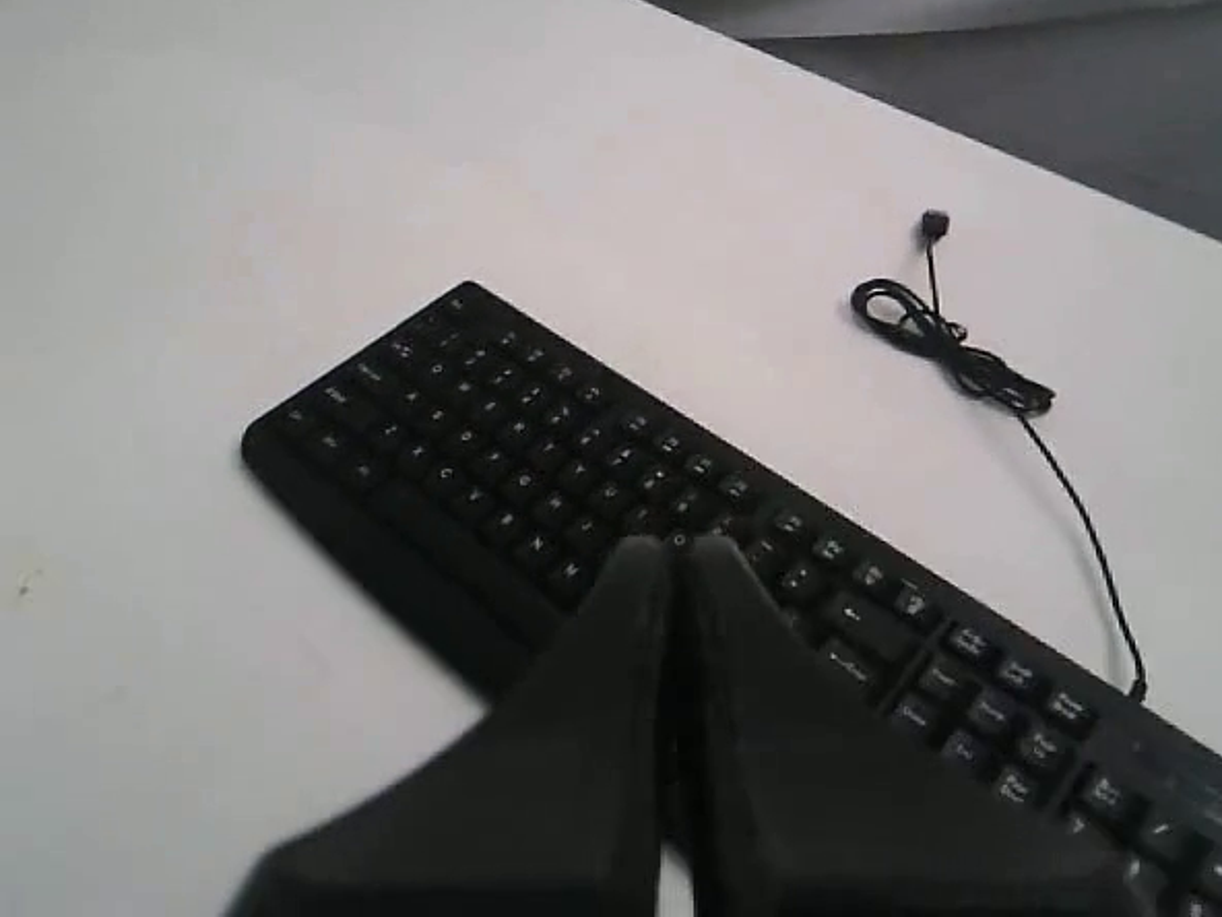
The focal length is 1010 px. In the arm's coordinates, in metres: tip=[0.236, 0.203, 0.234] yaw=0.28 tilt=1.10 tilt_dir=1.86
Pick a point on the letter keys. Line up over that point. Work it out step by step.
Letter keys: pixel (519, 445)
Where the gripper would land: below the image
Offset right in the image ≈ -0.063 m
Offset up in the image ≈ 0.223 m
Image right, in the arm's axes = (cos(yaw), sin(yaw)) = (cos(0.28), sin(0.28)) = (0.961, 0.276)
Image up, in the arm's axes = (-sin(yaw), cos(yaw)) = (-0.276, 0.961)
Move = offset right · image right + offset up · image up = -0.063 · (0.961, 0.276) + 0.223 · (-0.276, 0.961) = (-0.122, 0.197) m
Goal = tip + move = (0.236, 0.203) + (-0.122, 0.197) = (0.114, 0.400) m
Distance to move = √((-0.122)² + 0.197²) = 0.232 m
Lined up before moving (within 0.02 m)? 0.232 ≥ 0.02, so no
